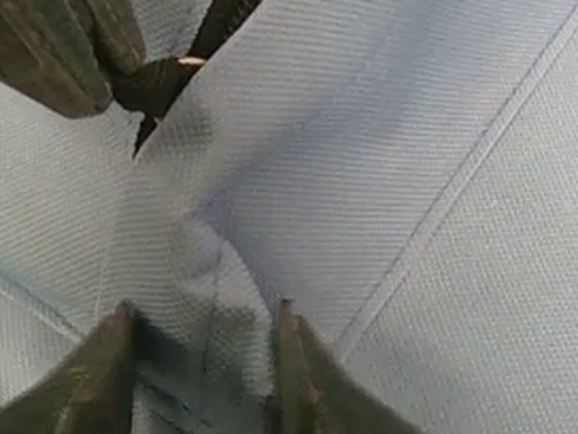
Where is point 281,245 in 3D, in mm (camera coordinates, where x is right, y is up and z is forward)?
(-2, -6, 170)

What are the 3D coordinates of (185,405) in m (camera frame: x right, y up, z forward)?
(-0.019, -0.034, 0.150)

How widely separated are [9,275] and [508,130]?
0.11 metres

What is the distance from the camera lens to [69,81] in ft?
0.34

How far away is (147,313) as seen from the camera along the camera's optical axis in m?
0.14

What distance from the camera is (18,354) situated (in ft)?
0.54

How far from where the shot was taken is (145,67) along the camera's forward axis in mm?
125

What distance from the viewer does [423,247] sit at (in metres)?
0.18

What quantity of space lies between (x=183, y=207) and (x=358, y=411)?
0.05 meters

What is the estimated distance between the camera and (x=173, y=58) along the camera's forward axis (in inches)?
5.07

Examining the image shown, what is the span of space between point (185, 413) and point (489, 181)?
0.270ft

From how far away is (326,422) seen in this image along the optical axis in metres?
0.10

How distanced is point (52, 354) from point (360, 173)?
73 mm

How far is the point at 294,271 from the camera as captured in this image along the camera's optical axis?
0.565 ft

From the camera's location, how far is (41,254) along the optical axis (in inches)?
6.53

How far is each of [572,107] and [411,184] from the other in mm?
41

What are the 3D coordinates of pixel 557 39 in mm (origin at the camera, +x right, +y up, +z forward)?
(60, 40, 190)
